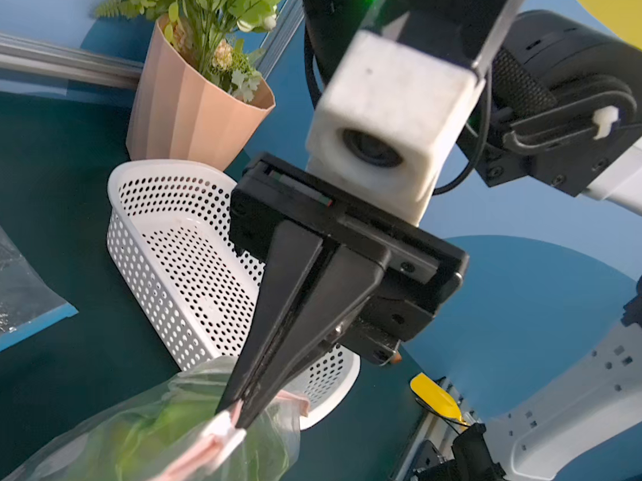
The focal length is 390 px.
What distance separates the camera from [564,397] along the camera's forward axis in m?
0.43

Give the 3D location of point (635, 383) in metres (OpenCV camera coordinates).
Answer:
(0.252, 0.115, 0.387)

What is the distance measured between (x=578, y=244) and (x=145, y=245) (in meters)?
0.66

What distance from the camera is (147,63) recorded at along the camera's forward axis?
0.50 m

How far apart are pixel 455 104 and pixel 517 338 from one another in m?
0.76

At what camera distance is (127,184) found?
0.42 m

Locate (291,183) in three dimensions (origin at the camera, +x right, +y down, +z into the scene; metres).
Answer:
(-0.015, -0.022, 0.174)

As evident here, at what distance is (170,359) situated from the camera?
387 millimetres

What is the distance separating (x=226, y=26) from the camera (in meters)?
0.52

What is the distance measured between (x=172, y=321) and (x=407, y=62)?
1.106 feet

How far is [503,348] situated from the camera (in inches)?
30.62

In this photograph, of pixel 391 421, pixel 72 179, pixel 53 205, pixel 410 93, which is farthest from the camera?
pixel 391 421

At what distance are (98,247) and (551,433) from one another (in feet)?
1.67

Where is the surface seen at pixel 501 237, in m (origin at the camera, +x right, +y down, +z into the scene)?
(0.286, 0.003, 0.749)

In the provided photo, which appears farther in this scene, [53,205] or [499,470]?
[499,470]

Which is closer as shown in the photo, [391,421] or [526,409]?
[526,409]

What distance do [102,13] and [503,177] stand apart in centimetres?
54.6

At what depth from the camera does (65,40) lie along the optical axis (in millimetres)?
496

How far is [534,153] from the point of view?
0.804 ft

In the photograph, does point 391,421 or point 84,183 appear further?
point 391,421

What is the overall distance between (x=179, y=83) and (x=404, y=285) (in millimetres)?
421

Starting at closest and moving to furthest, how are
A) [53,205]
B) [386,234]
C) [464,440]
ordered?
1. [386,234]
2. [53,205]
3. [464,440]

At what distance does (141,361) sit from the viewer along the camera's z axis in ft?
1.19
